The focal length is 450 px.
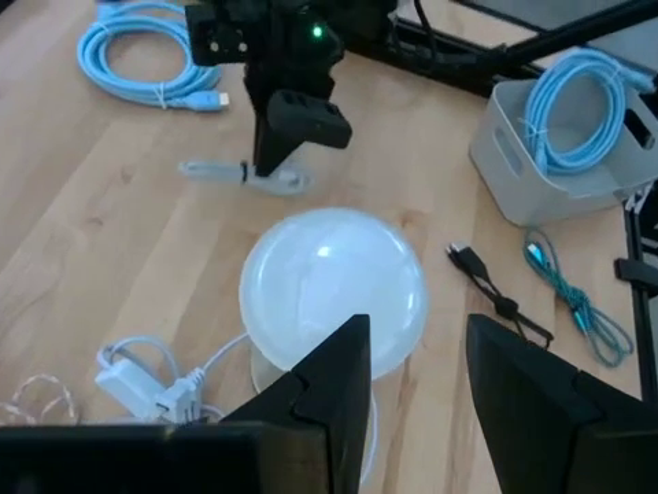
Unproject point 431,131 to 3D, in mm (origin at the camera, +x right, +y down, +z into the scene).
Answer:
(121, -137, 515)

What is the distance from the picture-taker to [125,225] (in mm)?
404

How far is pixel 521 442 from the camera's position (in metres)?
0.07

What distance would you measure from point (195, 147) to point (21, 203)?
0.15m

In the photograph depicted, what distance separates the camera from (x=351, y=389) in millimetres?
74

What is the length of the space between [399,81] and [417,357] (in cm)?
34.5

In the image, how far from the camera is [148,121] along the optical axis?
461 mm

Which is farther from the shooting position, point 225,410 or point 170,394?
point 225,410

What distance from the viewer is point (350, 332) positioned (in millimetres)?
93

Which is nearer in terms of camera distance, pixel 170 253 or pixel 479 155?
pixel 170 253

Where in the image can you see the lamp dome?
[331, 280]

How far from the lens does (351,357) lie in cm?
8.0

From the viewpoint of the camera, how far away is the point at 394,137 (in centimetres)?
50.1

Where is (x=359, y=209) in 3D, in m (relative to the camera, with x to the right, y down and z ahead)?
(0.032, -0.038, 0.448)

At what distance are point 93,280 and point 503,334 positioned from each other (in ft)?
1.20

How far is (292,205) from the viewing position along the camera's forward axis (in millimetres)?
438

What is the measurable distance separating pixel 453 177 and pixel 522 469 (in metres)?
0.44

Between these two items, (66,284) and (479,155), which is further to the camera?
(479,155)
